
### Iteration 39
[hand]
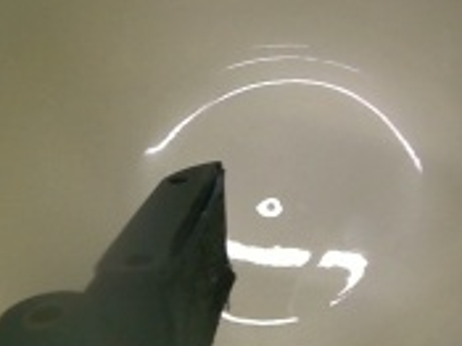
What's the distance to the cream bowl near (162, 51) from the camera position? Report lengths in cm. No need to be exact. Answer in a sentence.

In camera coordinates, the cream bowl near (162, 51) has a depth of 15 cm.

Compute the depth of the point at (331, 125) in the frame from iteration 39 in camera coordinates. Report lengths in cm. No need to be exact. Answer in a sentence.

The point at (331, 125) in the frame from iteration 39 has a depth from the camera of 15 cm.


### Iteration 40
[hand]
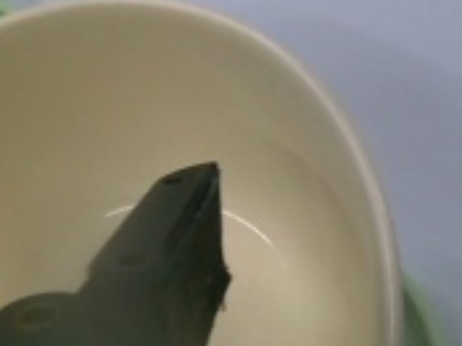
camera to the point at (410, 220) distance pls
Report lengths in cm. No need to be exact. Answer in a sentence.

Relative to the camera, the point at (410, 220) sits at a depth of 15 cm.

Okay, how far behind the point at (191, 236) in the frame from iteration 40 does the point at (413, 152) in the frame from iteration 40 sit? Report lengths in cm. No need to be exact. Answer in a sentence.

The additional distance from the camera to the point at (413, 152) in the frame from iteration 40, beyond the point at (191, 236) in the frame from iteration 40, is 7 cm.

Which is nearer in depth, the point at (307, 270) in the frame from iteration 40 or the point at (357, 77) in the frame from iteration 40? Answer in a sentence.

Checking the point at (307, 270) in the frame from iteration 40 against the point at (357, 77) in the frame from iteration 40, the one with less depth is the point at (307, 270) in the frame from iteration 40.


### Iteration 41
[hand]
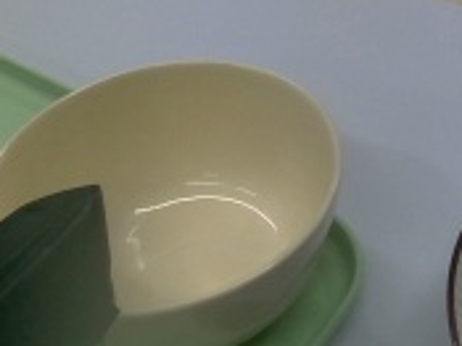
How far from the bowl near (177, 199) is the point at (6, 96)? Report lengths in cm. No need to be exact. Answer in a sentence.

From the point at (6, 96) to the bowl near (177, 199) it is 15 cm.

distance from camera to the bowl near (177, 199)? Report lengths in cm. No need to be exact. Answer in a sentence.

Relative to the camera, the bowl near (177, 199) sits at a depth of 27 cm.

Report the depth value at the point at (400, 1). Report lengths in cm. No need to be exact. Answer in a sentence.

The point at (400, 1) appears at a camera distance of 38 cm.

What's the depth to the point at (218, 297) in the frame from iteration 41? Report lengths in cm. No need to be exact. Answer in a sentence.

The range from the camera to the point at (218, 297) in the frame from iteration 41 is 16 cm.

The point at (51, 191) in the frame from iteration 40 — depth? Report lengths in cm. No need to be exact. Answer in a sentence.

The point at (51, 191) in the frame from iteration 40 lies at roughly 15 cm from the camera.

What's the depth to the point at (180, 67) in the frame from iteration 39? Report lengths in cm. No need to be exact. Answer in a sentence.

The range from the camera to the point at (180, 67) in the frame from iteration 39 is 15 cm.

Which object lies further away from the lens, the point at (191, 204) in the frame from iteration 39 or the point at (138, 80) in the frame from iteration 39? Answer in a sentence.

When the point at (191, 204) in the frame from iteration 39 and the point at (138, 80) in the frame from iteration 39 are compared by camera distance, the farther is the point at (138, 80) in the frame from iteration 39.

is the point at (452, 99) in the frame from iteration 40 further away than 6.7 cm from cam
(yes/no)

yes

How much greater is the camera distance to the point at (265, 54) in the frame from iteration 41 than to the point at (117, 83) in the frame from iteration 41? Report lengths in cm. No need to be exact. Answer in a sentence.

Relative to the point at (117, 83) in the frame from iteration 41, the point at (265, 54) in the frame from iteration 41 is further back by 11 cm.

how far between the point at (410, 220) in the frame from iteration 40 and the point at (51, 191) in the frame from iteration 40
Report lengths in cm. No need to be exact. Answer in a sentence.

The point at (410, 220) in the frame from iteration 40 and the point at (51, 191) in the frame from iteration 40 are 9 cm apart.

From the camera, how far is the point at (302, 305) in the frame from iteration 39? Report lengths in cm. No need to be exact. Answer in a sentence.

From the lens, the point at (302, 305) in the frame from iteration 39 is about 14 cm away.

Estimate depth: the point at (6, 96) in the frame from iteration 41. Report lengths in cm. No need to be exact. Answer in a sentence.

The depth at the point at (6, 96) in the frame from iteration 41 is 36 cm.

